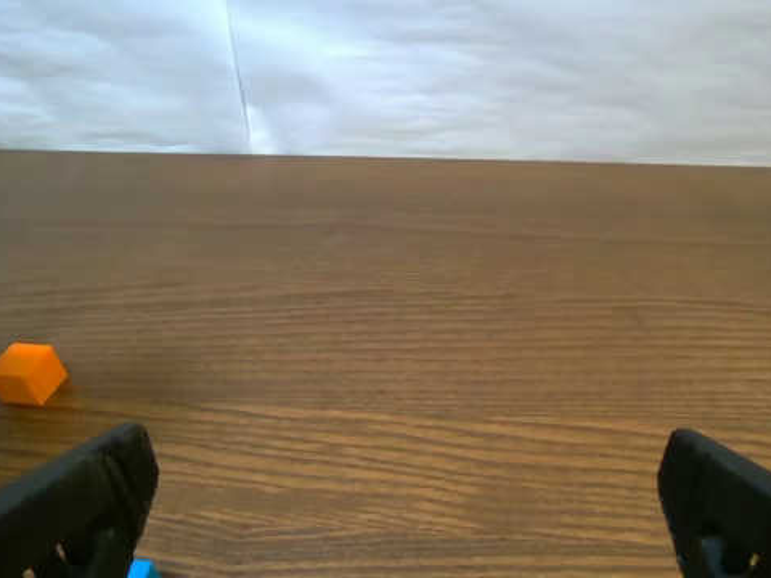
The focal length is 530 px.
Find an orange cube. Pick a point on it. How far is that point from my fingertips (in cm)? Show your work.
Where the fingertips would meet: pixel (405, 456), depth ≈ 9.9 cm
Orange cube: pixel (26, 374), depth ≈ 30.7 cm
Ahead = object depth - fingertip depth = 30.7 - 9.9 = 20.8 cm
Right of the fingertips ≈ -22.3 cm
Down from the fingertips ≈ 1.7 cm
Straight-line distance = sqrt(ahead^2 + right^2 + down^2) = sqrt(20.8^2 + (-22.3)^2 + 1.7^2) = 30.5 cm
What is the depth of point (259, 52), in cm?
56.0
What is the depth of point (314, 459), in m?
0.286
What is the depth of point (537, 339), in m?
0.365
